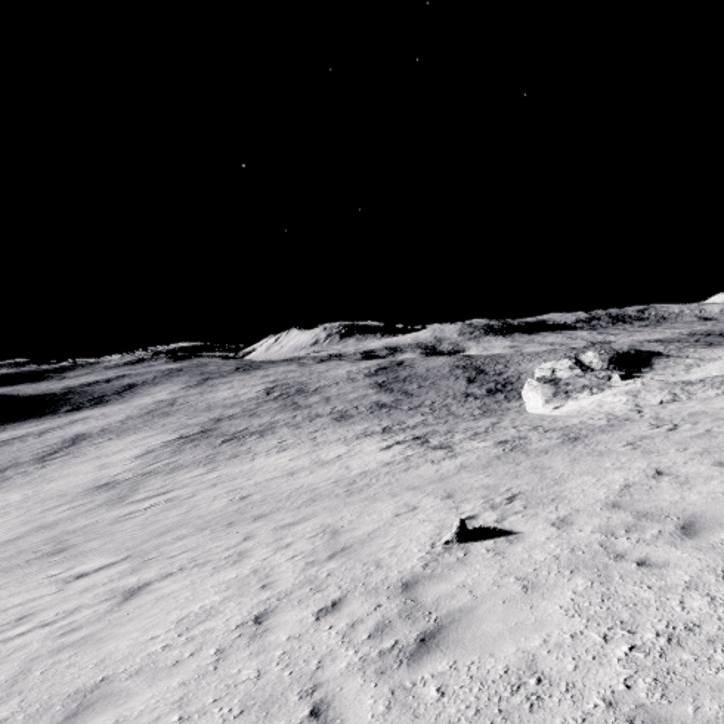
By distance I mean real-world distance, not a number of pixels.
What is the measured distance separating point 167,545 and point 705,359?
5096cm

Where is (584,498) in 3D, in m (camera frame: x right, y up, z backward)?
(4.38, -2.72, -9.03)

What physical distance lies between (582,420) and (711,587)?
2218 centimetres

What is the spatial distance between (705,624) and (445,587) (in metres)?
3.10

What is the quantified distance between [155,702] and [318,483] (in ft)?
45.0

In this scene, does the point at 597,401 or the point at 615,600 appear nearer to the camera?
the point at 615,600

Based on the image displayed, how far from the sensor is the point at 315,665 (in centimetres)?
512

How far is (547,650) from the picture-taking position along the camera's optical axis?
169 inches

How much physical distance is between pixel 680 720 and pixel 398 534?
6.67 metres

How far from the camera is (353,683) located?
4575 millimetres

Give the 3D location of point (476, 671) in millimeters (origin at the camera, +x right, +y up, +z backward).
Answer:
(1060, -2868, -4248)

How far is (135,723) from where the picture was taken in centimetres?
485

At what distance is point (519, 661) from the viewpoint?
13.9ft

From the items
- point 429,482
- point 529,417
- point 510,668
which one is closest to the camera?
point 510,668

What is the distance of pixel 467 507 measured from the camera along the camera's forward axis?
34.0 feet

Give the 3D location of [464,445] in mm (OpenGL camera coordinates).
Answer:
(5007, -4143, -22595)

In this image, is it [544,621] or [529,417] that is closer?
[544,621]

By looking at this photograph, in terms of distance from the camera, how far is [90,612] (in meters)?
8.88

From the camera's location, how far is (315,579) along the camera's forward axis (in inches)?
311

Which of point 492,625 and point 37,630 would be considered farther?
point 37,630

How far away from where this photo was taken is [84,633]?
7.88 meters

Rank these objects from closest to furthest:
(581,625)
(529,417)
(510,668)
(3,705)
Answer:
(510,668) → (581,625) → (3,705) → (529,417)

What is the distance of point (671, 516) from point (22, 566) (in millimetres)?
16972
